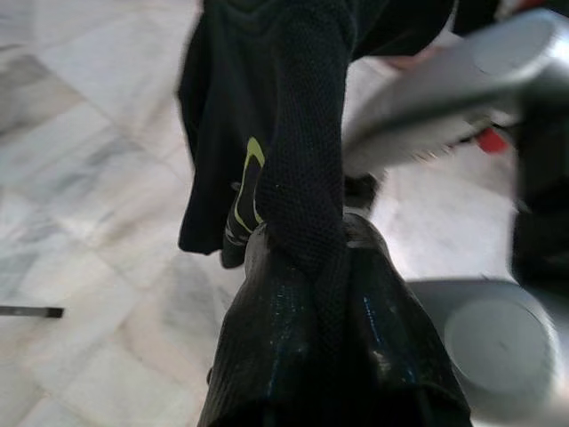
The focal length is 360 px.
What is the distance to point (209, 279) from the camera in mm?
858

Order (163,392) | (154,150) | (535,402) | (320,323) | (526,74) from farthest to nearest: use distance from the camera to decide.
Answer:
(154,150), (163,392), (526,74), (535,402), (320,323)

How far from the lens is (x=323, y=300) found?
6.1cm

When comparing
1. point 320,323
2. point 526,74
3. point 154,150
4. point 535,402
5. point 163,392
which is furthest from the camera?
point 154,150

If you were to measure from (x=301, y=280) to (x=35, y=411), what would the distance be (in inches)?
38.08

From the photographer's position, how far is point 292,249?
67 millimetres

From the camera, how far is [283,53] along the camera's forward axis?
0.251 feet

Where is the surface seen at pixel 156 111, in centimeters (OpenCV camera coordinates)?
(-36.6, -27.8, 98.9)

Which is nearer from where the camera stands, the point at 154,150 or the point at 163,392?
the point at 163,392

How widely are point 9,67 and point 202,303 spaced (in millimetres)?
869

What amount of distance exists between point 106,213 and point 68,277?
174 millimetres

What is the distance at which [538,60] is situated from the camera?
0.258 meters

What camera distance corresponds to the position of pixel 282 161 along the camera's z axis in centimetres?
6.9

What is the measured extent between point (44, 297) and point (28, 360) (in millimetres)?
136

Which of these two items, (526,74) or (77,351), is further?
(77,351)

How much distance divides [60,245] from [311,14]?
3.192 ft

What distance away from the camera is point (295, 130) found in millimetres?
71

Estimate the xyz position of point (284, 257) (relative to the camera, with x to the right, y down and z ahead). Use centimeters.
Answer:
(-0.1, 0.8, 6.8)

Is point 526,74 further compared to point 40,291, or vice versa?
point 40,291

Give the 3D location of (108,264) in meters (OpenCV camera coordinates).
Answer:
(-0.431, 0.124, 0.854)

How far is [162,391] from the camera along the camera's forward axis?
30.43 inches

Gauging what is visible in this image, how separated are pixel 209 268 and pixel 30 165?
54.0 centimetres

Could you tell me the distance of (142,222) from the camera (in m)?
0.889
